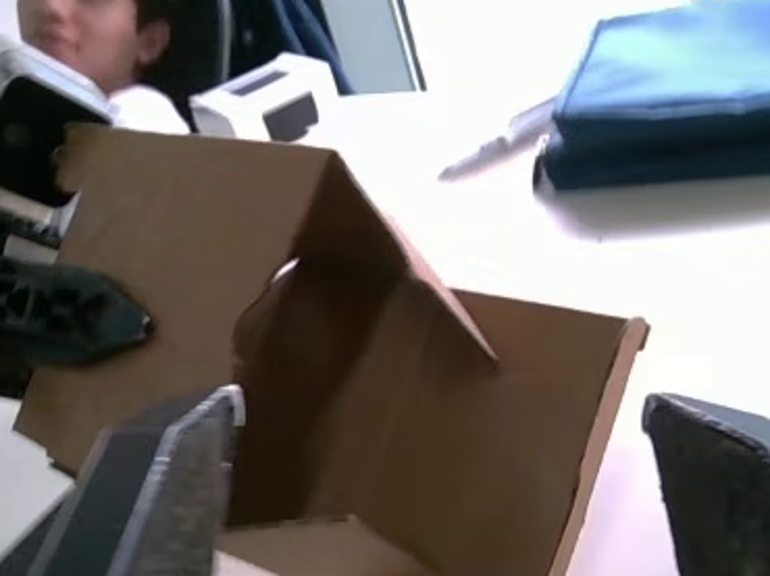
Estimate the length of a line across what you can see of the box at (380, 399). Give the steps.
Real span ≈ 17.9 cm
Edges: (61, 251), (589, 496)
Apparent span = √((589 − 61)² + (496 − 251)²) = 582 px
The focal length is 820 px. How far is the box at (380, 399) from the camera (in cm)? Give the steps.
Depth = focal length × real span ÷ apparent span = 820 × 17.9 ÷ 582 = 25.2 cm
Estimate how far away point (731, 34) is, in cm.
49.5
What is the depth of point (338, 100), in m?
0.884
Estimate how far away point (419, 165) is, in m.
0.644
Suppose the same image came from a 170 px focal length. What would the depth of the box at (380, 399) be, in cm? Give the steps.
Depth = focal length × real span ÷ apparent span = 170 × 17.9 ÷ 582 = 5.2 cm
